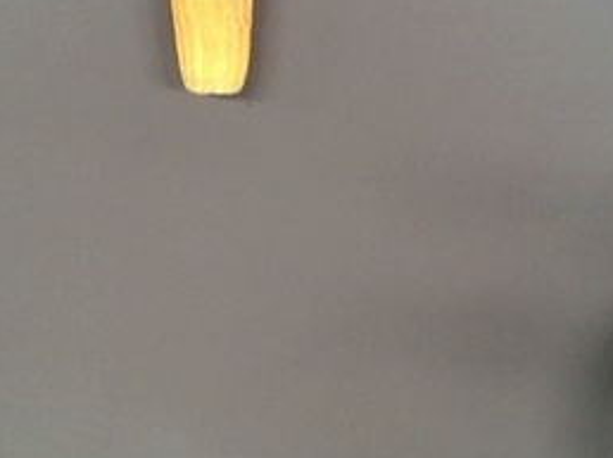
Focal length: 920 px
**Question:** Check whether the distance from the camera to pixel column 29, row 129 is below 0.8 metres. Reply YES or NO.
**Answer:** YES.

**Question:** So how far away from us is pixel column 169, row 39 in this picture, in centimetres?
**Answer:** 56.0

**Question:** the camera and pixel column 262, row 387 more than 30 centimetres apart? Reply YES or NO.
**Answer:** YES.

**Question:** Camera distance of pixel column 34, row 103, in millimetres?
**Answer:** 571

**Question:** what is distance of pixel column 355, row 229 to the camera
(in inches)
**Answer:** 23.6

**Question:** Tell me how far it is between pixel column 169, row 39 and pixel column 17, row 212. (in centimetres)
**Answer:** 15.1

